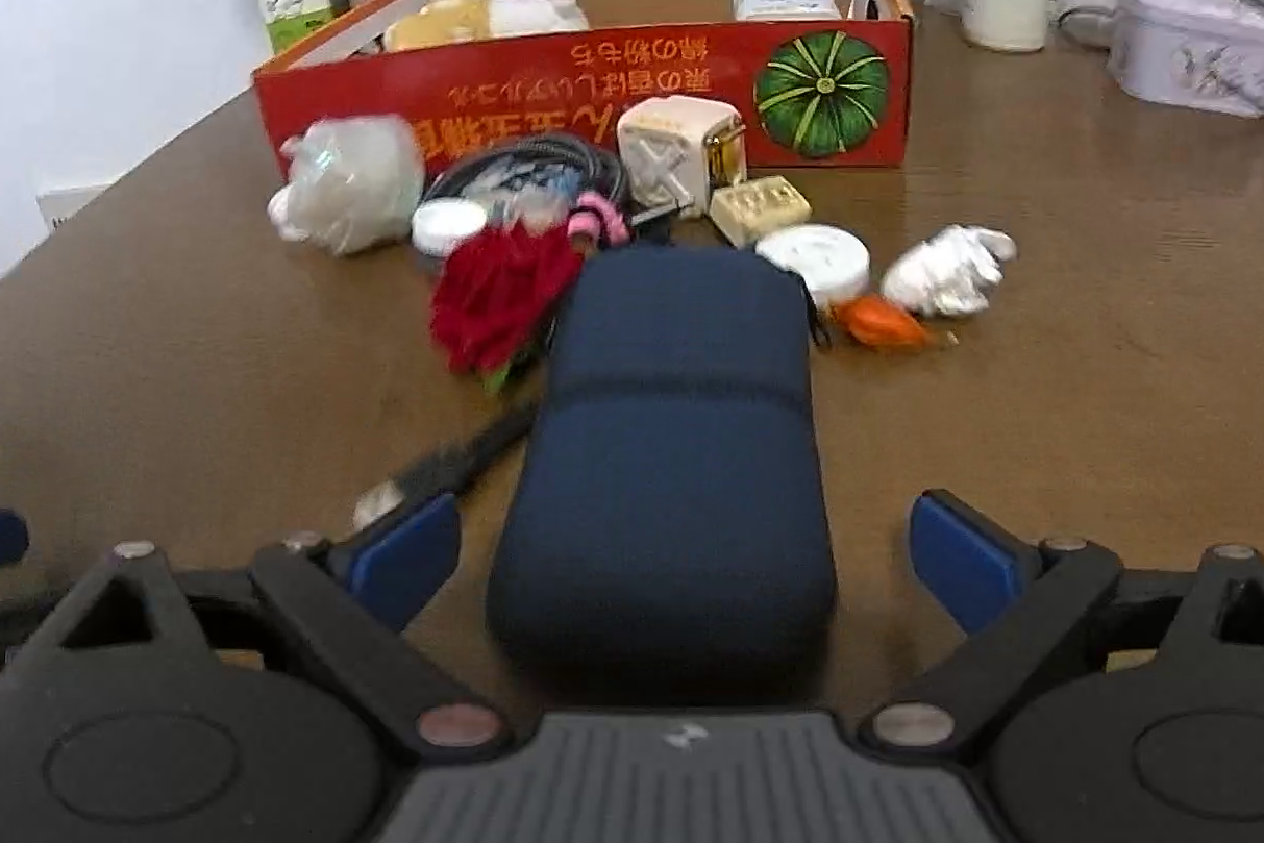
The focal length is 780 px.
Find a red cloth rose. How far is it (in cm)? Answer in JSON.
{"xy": [505, 279], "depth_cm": 23.0}
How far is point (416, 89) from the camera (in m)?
0.33
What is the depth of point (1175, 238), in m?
0.27
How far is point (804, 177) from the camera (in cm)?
33.1
